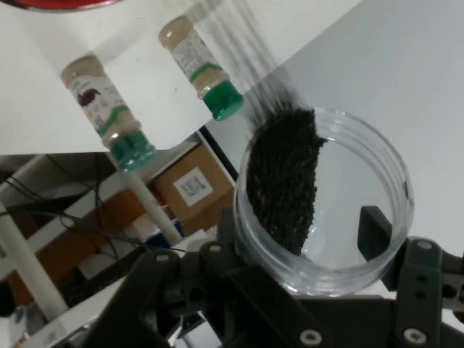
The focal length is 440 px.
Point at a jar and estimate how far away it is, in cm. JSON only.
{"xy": [179, 36], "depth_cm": 42.1}
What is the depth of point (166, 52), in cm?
47.2
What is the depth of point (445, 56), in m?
0.877
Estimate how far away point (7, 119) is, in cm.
39.8
